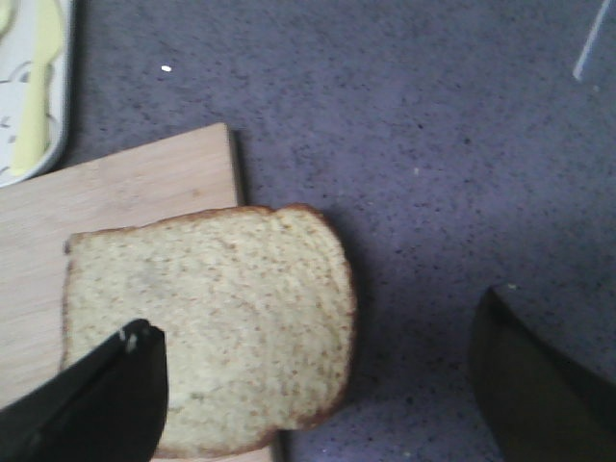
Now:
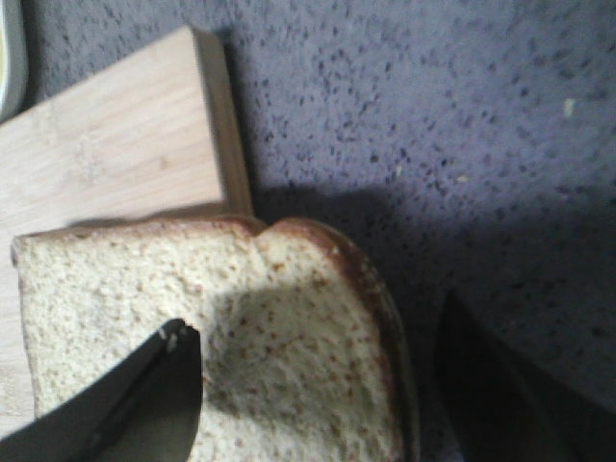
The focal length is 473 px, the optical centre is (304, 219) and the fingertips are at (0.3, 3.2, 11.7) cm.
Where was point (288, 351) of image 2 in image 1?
[292, 269]
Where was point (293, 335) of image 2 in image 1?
[295, 260]
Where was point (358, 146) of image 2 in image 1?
[315, 190]
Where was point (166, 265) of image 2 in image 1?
[211, 234]
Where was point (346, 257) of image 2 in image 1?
[325, 219]
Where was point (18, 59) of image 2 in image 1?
[64, 136]
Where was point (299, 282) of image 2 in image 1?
[300, 232]
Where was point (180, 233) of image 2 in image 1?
[224, 215]
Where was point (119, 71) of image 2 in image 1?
[166, 143]
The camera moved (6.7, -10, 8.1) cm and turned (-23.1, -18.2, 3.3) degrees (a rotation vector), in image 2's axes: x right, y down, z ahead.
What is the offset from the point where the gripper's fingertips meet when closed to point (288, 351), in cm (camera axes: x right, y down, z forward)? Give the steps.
In image 1: (292, 269)
Lens distortion: small
Without the rotation = (292, 269) rotated by (23.1, 18.2, -3.3) degrees = (448, 66)
Disparity in y = 66 − 351 = -285 px
Pixels from centre = 66 − 219 = -153 px
Depth = (focal length × move down − pixels from centre × move ahead) ÷ disparity = (473 × (-10) − (-153) × 8.1) ÷ (-285) = (-4730 − (-1239.3)) ÷ (-285) = -3490.7 ÷ (-285) = 12.2 cm
Right of the camera = (x − centre x) × depth ÷ focal length = (288 − 304) × 12.2 ÷ 473 = -0.4 cm
Down from the camera = (y − centre y) × depth ÷ focal length = (351 − 219) × 12.2 ÷ 473 = 3.4 cm
Offset = (right, down, depth) − fingertips = (-0.4, 3.4, 12.2) − (0.3, 3.2, 11.7) = (-0.7, 0.2, 0.5) cm
Between the fingers? yes
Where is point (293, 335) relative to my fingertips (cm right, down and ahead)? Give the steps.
In image 1: (295, 260)
Lens distortion: small
Without the rotation = (295, 260) rotated by (23.1, 18.2, -3.3) degrees = (452, 55)
Disparity in y = 55 − 335 = -280 px
Pixels from centre = 55 − 219 = -164 px
Depth = (focal length × move down − pixels from centre × move ahead) ÷ disparity = (473 × (-10) − (-164) × 8.1) ÷ (-280) = (-4730 − (-1328.4)) ÷ (-280) = -3401.6 ÷ (-280) = 12.1 cm
Right of the camera = (x − centre x) × depth ÷ focal length = (293 − 304) × 12.1 ÷ 473 = -0.3 cm
Down from the camera = (y − centre y) × depth ÷ focal length = (335 − 219) × 12.1 ÷ 473 = 3.0 cm
Offset = (right, down, depth) − fingertips = (-0.3, 3.0, 12.1) − (0.3, 3.2, 11.7) = (-0.6, -0.2, 0.4) cm
Between the fingers? maybe
